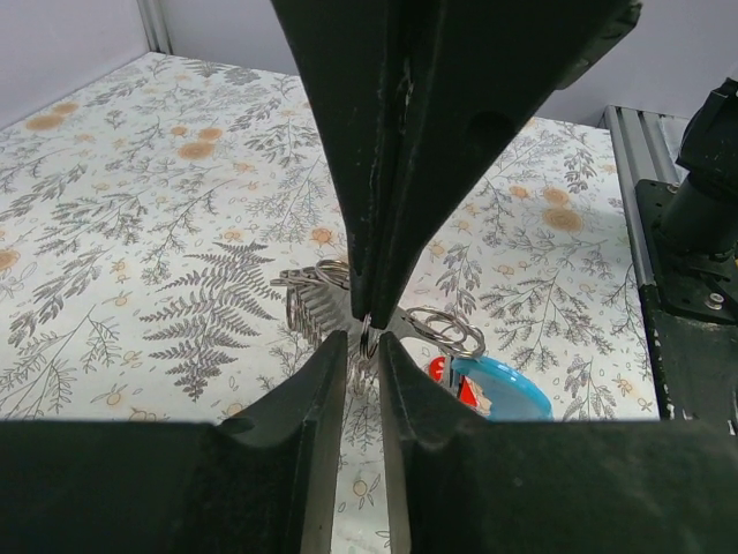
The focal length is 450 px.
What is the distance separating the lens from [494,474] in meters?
0.03

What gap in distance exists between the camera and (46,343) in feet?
1.03

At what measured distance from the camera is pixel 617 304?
0.37 m

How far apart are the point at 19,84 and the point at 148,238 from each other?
36.0cm

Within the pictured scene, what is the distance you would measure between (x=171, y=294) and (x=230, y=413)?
0.12 m

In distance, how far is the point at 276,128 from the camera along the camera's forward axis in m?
0.55

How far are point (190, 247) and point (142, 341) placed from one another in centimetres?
10.3

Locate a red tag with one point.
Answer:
(444, 372)

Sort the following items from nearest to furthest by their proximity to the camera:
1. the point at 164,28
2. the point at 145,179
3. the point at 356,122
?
the point at 356,122
the point at 145,179
the point at 164,28

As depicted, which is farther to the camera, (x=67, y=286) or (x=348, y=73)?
(x=67, y=286)

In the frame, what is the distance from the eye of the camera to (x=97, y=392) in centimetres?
29.0

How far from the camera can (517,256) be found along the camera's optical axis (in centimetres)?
40.6

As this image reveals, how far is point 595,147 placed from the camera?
562mm

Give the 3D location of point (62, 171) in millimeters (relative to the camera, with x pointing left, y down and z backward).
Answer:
(325, -117, -466)

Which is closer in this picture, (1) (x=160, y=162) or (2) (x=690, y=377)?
(2) (x=690, y=377)

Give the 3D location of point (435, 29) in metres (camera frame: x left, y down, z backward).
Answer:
(-0.009, -0.035, -0.061)

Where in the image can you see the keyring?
[367,337]

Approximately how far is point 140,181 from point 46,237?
10.4cm

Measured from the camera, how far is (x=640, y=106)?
0.64 m

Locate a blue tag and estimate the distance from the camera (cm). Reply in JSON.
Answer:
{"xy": [502, 387], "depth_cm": 15.9}
